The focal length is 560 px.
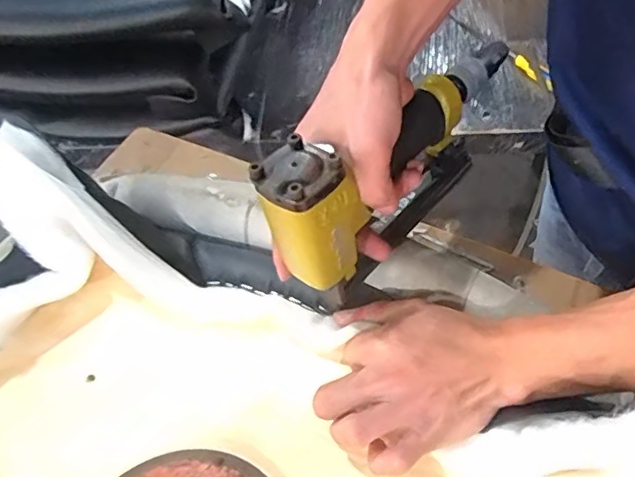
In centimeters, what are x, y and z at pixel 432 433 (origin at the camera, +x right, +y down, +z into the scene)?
(7.5, 12.4, 34.5)

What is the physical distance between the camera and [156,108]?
0.959m

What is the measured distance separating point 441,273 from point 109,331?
0.258 meters

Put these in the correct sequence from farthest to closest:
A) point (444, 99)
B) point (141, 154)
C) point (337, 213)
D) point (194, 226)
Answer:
point (141, 154), point (194, 226), point (444, 99), point (337, 213)

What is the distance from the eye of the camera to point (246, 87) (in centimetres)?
108.1

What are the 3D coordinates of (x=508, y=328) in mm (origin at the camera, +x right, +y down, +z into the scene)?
(126, 59, 346)

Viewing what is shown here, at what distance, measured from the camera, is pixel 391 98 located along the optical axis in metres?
0.341

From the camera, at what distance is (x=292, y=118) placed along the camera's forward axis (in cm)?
105.4

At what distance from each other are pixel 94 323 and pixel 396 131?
28.5 cm

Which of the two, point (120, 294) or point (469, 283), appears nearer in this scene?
point (469, 283)

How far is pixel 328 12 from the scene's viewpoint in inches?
47.53

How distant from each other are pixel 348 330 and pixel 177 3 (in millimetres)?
649

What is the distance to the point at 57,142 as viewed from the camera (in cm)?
106.0

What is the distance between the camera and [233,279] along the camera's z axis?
0.469 m

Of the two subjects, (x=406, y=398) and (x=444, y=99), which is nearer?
(x=406, y=398)

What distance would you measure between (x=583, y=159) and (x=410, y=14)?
0.144 meters

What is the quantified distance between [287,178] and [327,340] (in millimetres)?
139

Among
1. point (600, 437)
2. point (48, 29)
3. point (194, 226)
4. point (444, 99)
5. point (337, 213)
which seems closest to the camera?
point (600, 437)

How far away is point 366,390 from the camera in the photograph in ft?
1.163

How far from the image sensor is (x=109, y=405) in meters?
0.435

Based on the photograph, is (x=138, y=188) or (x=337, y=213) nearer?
(x=337, y=213)

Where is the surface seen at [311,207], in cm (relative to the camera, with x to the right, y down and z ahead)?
(0.0, -1.7, 31.8)

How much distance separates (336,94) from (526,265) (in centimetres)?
24.8
